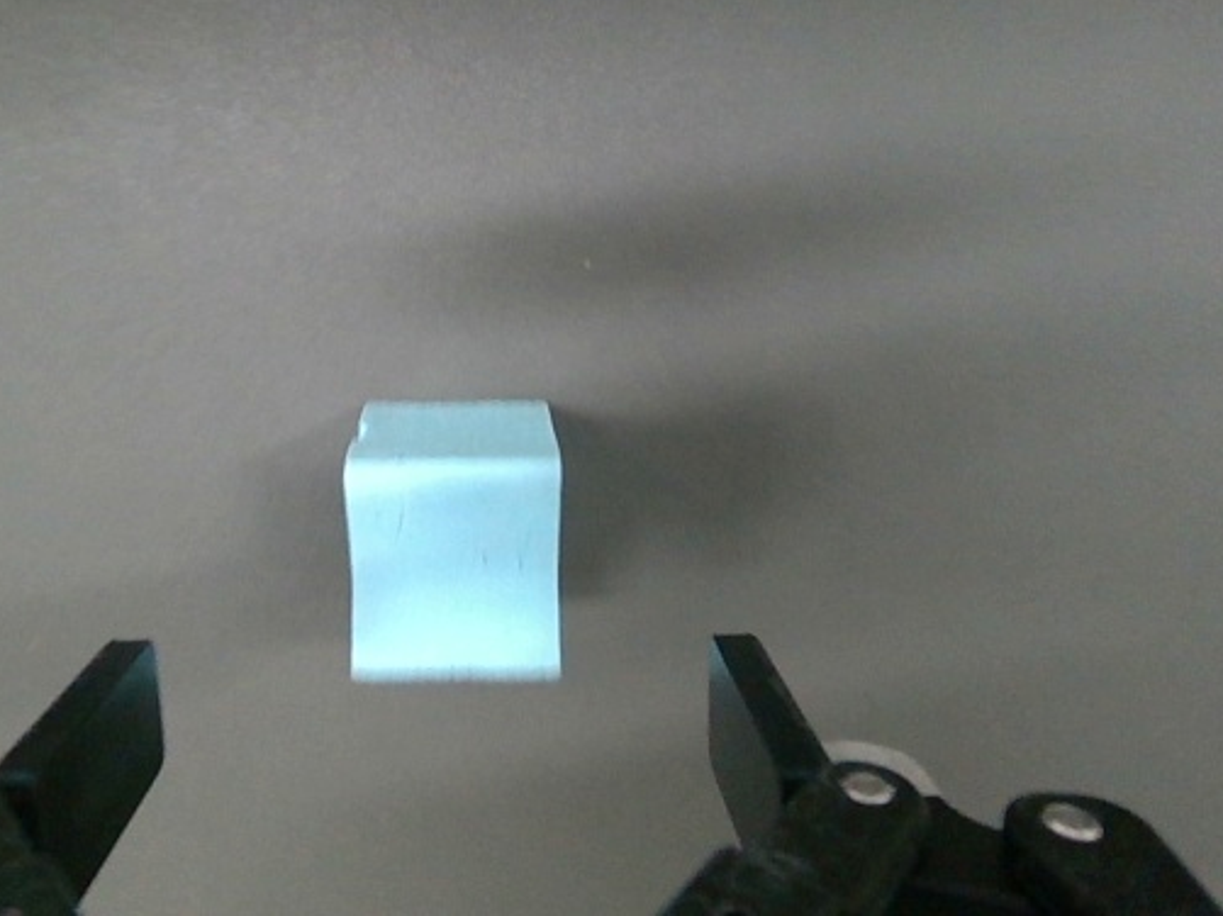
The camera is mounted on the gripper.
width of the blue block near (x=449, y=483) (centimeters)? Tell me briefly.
The real-world width of the blue block near (x=449, y=483) is close to 5.4 centimeters.

